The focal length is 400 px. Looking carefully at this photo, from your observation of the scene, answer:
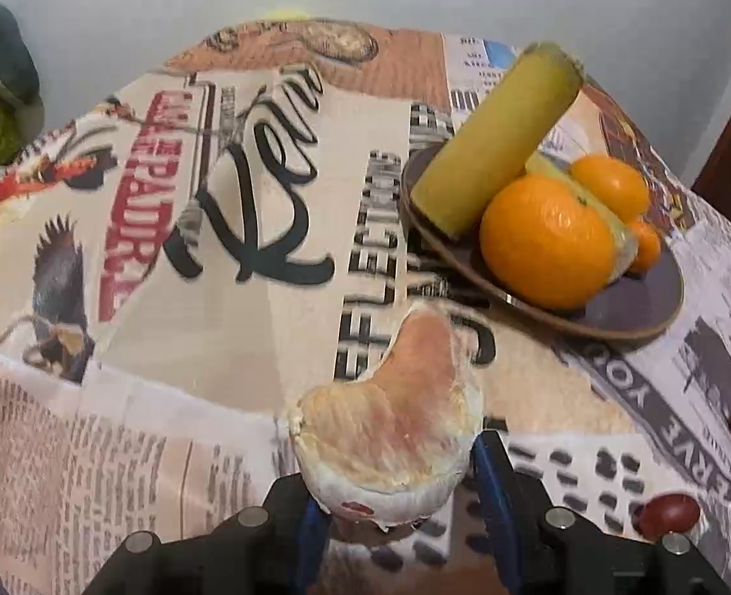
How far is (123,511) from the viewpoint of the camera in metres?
0.094

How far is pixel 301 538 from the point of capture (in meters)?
0.068

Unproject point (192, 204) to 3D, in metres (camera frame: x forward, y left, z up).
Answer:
(0.181, 0.087, 0.048)

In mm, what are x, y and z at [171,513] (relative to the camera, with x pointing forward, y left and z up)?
(98, 62, -63)

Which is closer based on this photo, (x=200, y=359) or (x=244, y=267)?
(x=200, y=359)

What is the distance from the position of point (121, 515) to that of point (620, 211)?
0.296 meters

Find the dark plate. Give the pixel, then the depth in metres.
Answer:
(635,306), 0.189 metres

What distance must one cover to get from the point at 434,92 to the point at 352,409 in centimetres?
39.9

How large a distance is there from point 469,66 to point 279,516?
0.538 m

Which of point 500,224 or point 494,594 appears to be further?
point 500,224

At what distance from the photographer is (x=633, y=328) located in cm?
16.7

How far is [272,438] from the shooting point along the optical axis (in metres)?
0.134

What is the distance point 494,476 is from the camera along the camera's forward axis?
0.276 ft

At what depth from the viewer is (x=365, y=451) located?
3.44 inches

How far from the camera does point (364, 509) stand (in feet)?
0.264

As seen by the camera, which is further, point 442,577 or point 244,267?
point 244,267

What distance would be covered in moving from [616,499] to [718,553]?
0.066 meters

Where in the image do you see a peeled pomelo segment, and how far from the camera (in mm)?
(390, 416), 96 mm

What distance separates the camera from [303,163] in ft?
0.845
